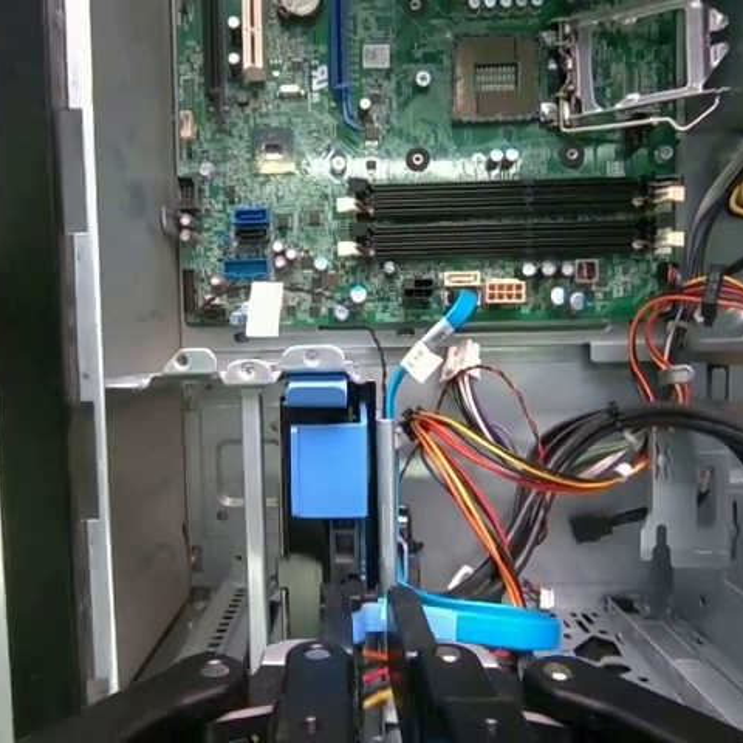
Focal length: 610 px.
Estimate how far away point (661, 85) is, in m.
0.293
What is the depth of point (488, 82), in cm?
29.9
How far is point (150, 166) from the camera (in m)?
0.279
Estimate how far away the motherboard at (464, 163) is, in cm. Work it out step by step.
Physical size ≈ 24.6 cm
Endpoints: (178, 163), (675, 163)
Apparent size = 675 − 178 = 497 px
Depth = focal length × physical size ÷ apparent size = 610 × 24.6 ÷ 497 = 30.2 cm
